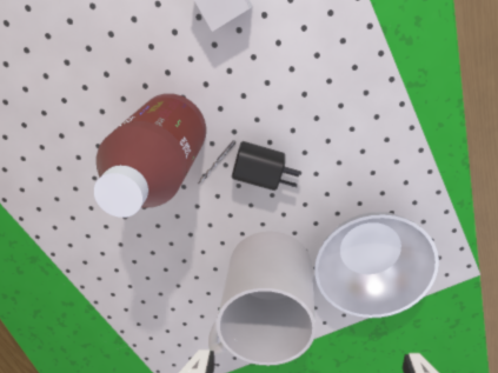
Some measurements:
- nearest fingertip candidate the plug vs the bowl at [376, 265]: The plug.
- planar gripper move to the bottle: Left 10 cm, up 1 cm.
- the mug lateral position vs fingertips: Left 3 cm.
